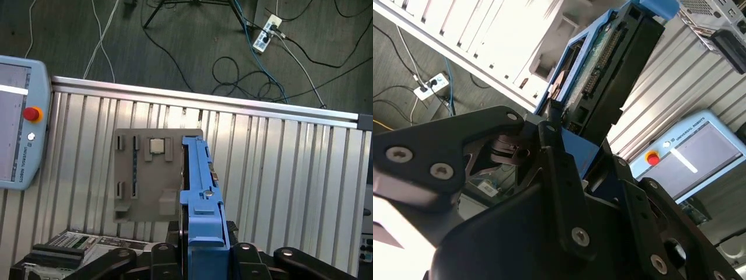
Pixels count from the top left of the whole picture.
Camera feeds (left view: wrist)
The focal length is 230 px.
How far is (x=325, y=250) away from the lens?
548 millimetres

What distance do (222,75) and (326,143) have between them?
96.3 centimetres

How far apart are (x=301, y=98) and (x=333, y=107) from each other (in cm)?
20.3

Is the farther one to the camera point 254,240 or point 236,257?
point 254,240

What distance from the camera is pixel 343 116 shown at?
55.7 cm

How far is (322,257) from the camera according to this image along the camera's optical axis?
548 mm

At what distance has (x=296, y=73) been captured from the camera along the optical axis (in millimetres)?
1417

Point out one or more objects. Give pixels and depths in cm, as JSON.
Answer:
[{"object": "blue-bracketed disk", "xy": [201, 196], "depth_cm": 14.6}]

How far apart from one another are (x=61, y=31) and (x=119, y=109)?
1227 mm

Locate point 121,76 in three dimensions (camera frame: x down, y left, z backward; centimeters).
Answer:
(-40.7, 39.3, -141.4)

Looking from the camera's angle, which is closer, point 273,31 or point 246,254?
point 246,254

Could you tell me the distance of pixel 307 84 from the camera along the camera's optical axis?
1417 millimetres

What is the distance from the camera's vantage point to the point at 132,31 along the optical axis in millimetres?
1418

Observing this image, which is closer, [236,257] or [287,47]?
[236,257]

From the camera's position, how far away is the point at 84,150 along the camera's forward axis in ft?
1.806

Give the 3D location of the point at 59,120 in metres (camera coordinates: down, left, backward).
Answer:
(-0.053, 0.302, -0.552)

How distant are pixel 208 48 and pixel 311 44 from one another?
2.126ft

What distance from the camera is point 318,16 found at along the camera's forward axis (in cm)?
142.4
